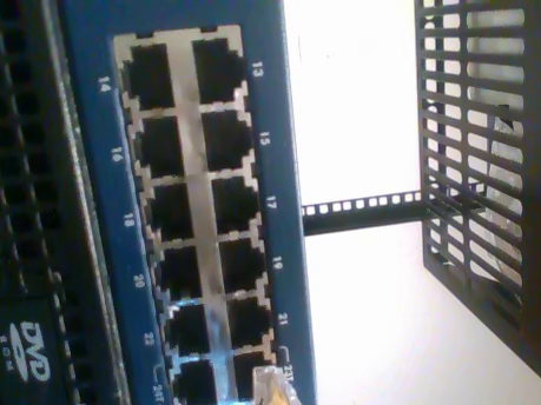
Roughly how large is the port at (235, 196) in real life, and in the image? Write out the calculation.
Physical span ≈ 1.2 cm
Edges: (233, 177), (239, 230)
Span in the image = sqrt((239 - 233)^2 + (230 - 177)^2) = 53 px
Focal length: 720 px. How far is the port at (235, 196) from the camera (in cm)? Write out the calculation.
Distance from the camera = focal length * physical span / span in the image = 720 * 1.2 / 53 = 16.3 cm
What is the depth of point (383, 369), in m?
2.699
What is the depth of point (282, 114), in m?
0.154
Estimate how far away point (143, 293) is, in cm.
16.1
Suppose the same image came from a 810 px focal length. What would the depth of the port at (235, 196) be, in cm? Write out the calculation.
Distance from the camera = focal length * physical span / span in the image = 810 * 1.2 / 53 = 18.3 cm
